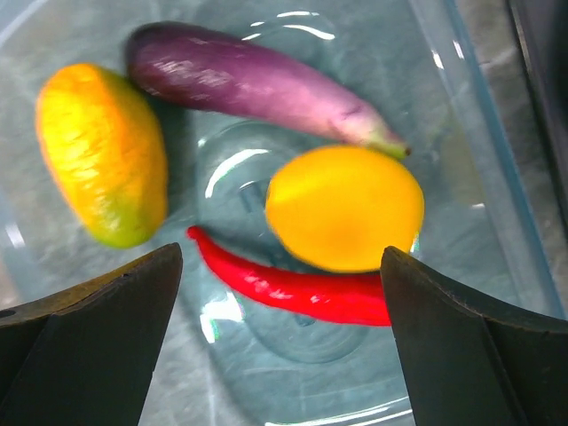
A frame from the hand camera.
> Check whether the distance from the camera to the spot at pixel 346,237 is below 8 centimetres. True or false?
false
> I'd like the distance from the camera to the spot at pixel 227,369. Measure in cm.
27.4 centimetres
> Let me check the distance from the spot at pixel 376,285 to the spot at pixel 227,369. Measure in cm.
14.6 centimetres
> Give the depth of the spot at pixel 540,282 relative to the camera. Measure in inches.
8.7 inches
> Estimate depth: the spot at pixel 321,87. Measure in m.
0.186 metres
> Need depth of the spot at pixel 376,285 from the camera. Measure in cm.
20.6 centimetres
